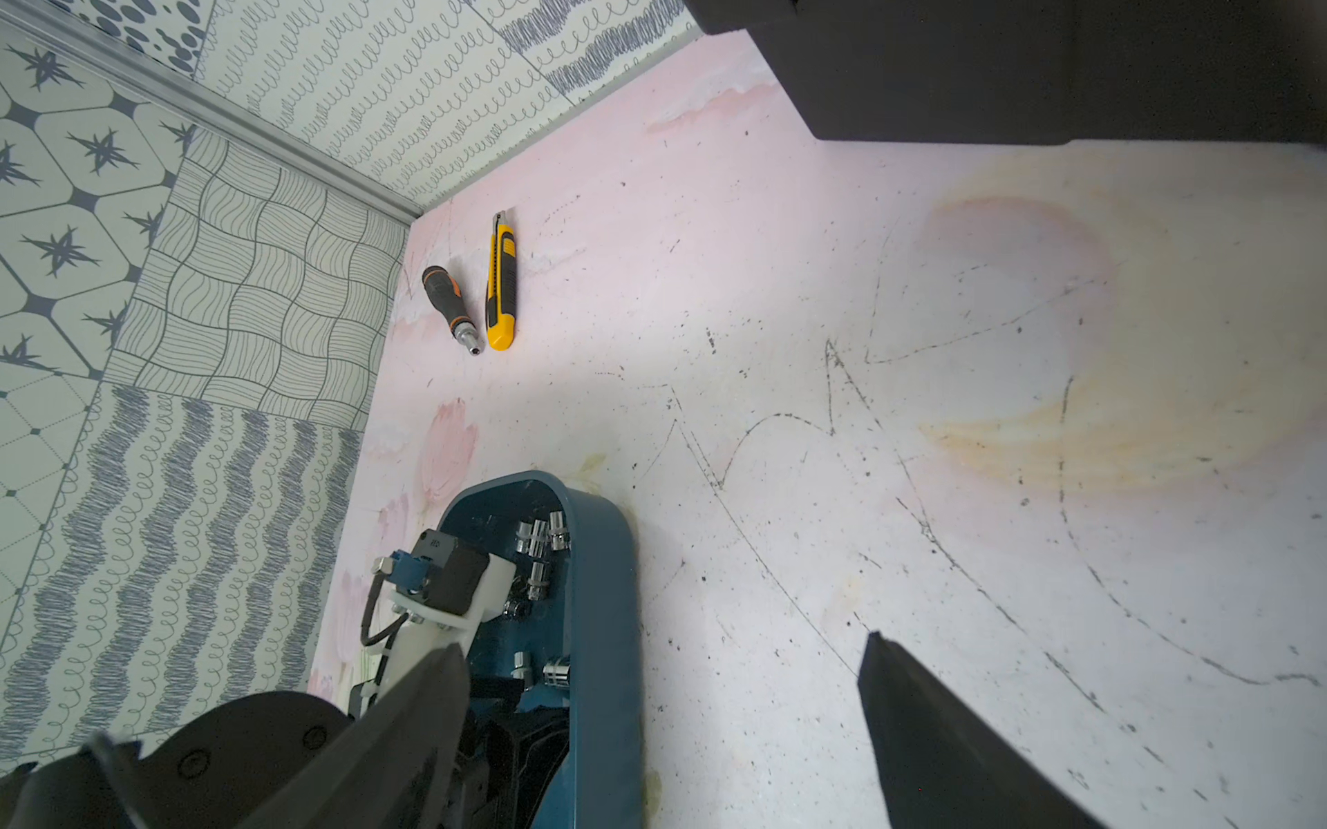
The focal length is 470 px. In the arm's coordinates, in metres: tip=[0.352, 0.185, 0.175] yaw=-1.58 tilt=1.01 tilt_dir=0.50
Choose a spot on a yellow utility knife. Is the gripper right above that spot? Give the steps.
Yellow utility knife: at (500, 309)
Where the gripper would land: (874, 631)
Error right in the image ~ -0.306 m
Error up in the image ~ 0.263 m
Image right, in the arm's axes = (cos(yaw), sin(yaw)) = (cos(-1.58), sin(-1.58)) = (-0.009, -1.000)
Image up, in the arm's axes = (-sin(yaw), cos(yaw)) = (1.000, -0.009)
Move = error right * image right + error up * image up = -0.306 * (-0.009, -1.000) + 0.263 * (1.000, -0.009) = (0.266, 0.304) m
Target = tip + move = (0.352, 0.185) + (0.266, 0.304) = (0.618, 0.489) m
Distance to move = sqrt(0.266**2 + 0.304**2) = 0.404 m
Lined up (within 0.02 m)? 0.404 >= 0.02, so no
